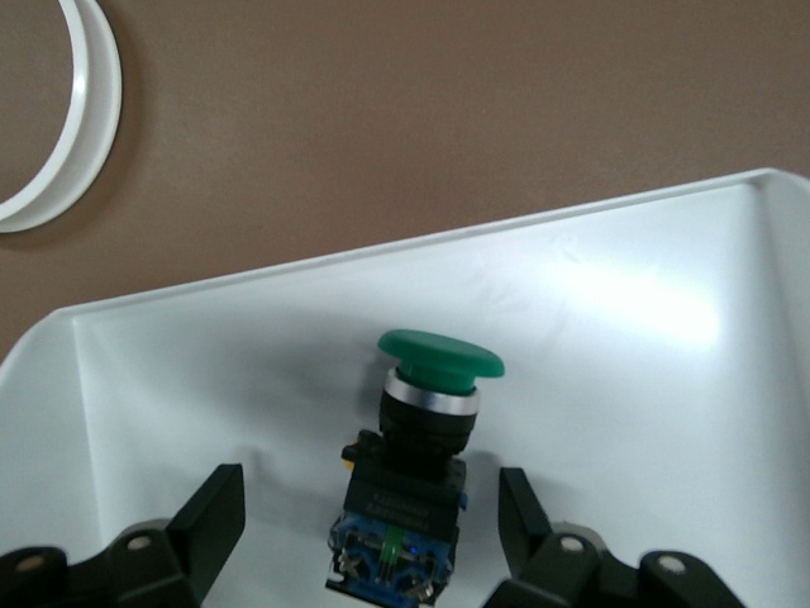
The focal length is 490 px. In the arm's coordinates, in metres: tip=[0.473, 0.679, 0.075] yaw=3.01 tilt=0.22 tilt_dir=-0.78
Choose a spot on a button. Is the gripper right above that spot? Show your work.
Button: at (422, 446)
Spot straight below the gripper: (375, 484)
Gap right in the picture ≈ 0.018 m
Gap up in the picture ≈ 0.017 m
Picture right, in the arm's axes = (cos(yaw), sin(yaw)) = (cos(3.01), sin(3.01)) = (-0.991, 0.131)
Picture up, in the arm's axes = (-sin(yaw), cos(yaw)) = (-0.131, -0.991)
Move = gap right · picture right + gap up · picture up = 0.018 · (-0.991, 0.131) + 0.017 · (-0.131, -0.991) = (-0.020, -0.014) m
Goal = tip + move = (0.473, 0.679) + (-0.020, -0.014) = (0.453, 0.665) m
Distance to move = √((-0.020)² + (-0.014)²) = 0.024 m
Lined up (within 0.02 m)? 0.024 ≥ 0.02, so no
